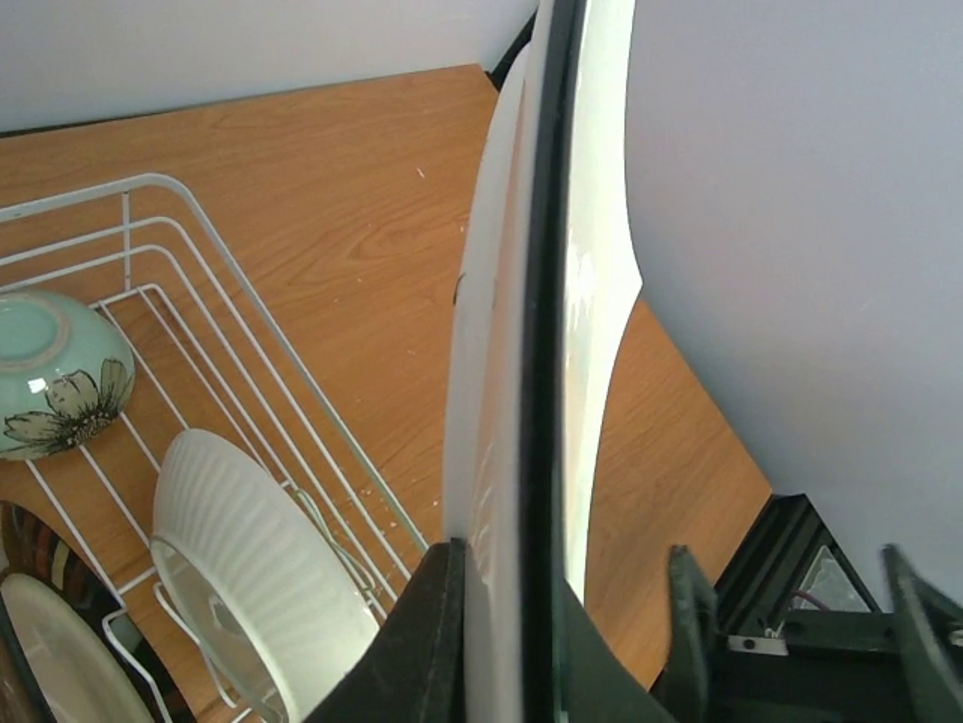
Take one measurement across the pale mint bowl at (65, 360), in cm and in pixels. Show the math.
True size ≈ 10.0 cm
Edges: (67, 297), (67, 449)
Size in pixels = 449 − 297 = 152 px
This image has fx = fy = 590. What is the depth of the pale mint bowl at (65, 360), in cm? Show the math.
Distance = focal length × true size ÷ size in pixels = 590 × 10.0 ÷ 152 = 38.8 cm
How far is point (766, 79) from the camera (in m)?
0.643
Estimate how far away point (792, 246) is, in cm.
69.2
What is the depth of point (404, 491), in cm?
51.2
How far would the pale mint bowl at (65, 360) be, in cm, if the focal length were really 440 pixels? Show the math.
Distance = focal length × true size ÷ size in pixels = 440 × 10.0 ÷ 152 = 28.9 cm
